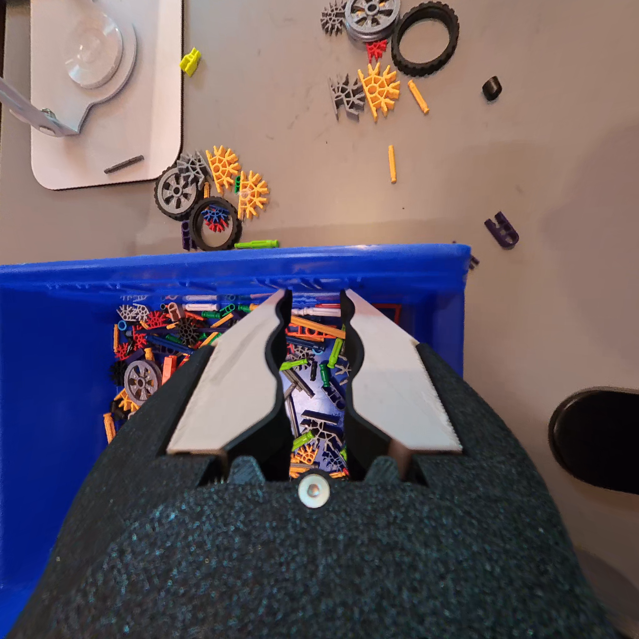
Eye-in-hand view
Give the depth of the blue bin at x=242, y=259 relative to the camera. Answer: ~109 mm
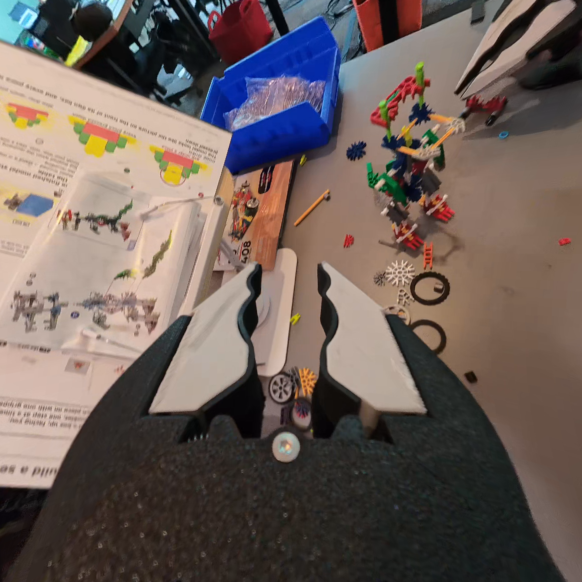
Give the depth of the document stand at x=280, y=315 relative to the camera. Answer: ~416 mm
